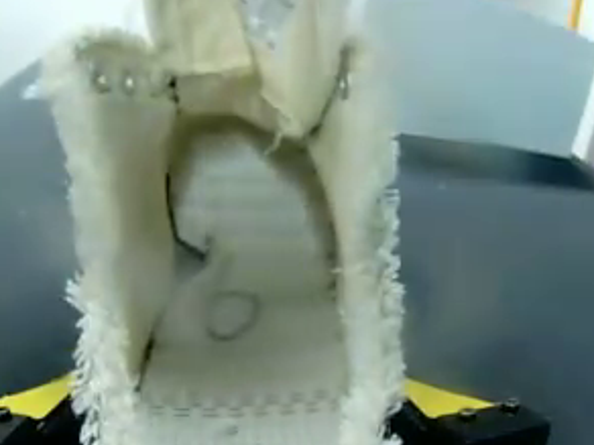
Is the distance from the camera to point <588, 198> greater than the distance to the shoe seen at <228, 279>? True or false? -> True
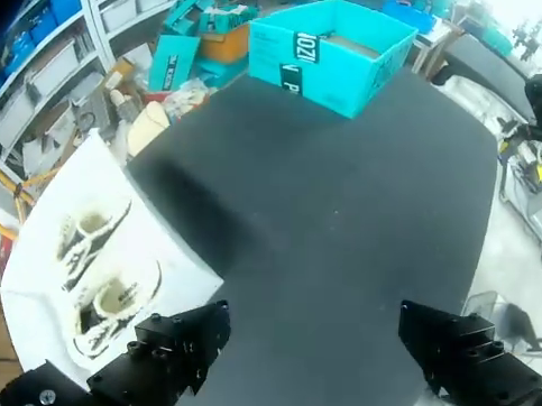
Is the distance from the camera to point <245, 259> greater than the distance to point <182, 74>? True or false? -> False
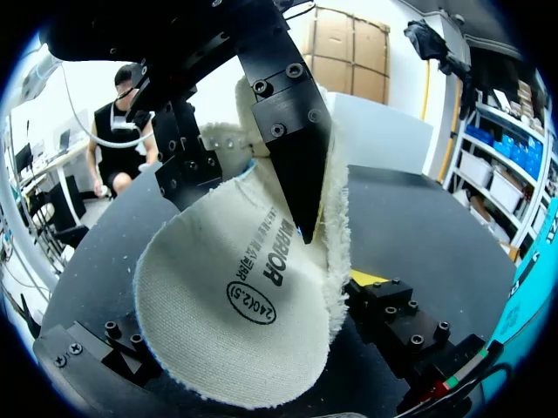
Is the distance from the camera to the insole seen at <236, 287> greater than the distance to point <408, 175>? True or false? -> False
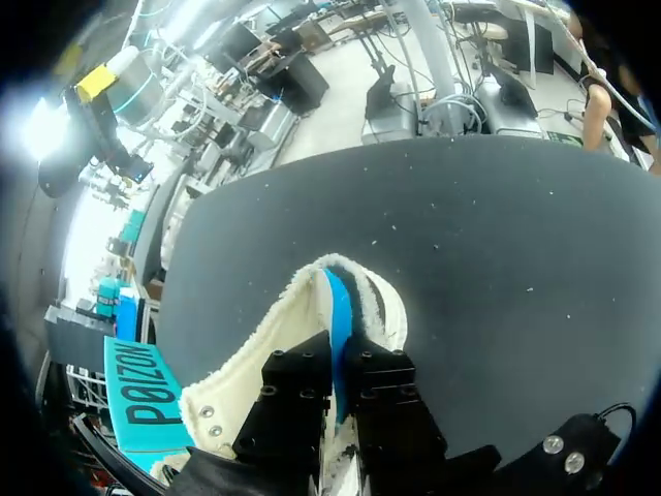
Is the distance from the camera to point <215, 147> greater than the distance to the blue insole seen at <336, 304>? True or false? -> True
